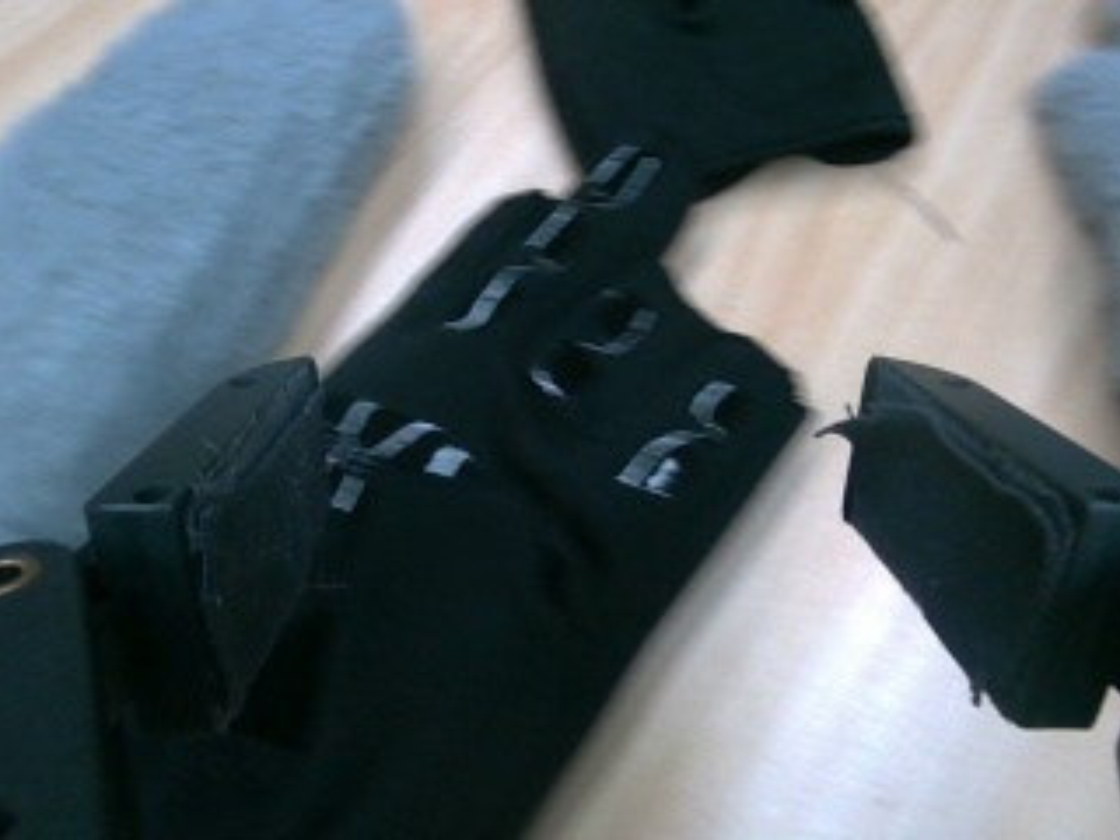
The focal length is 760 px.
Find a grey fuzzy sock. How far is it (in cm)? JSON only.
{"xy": [99, 274], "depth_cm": 15.8}
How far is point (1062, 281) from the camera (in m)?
0.195
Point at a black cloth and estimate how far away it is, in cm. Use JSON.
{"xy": [736, 82], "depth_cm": 20.4}
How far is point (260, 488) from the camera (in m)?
0.086
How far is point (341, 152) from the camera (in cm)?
18.3
